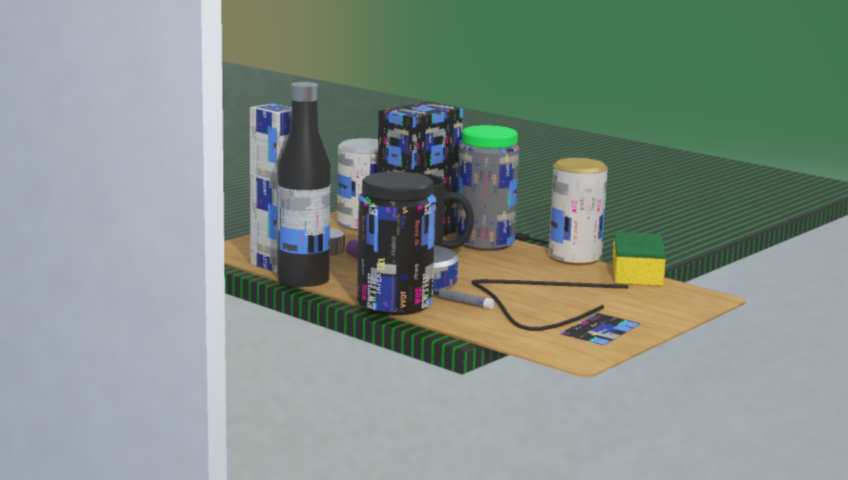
The camera sees the jar at (396, 243) at a depth of 1.55 meters.
The distance between the lens and the sponge at (638, 259) is 1.69 meters.
The depth at the marker at (464, 298) is 1.61 meters.
The depth of the point at (489, 160) is 1.78 meters.
Between the point at (115, 248) and the point at (572, 318), the one that lies farther from the camera is the point at (572, 318).
Between the point at (427, 261) and the point at (144, 461), the one more in the foreground is the point at (144, 461).
For the point at (708, 457) versus the point at (116, 293), the deeper object is the point at (708, 457).
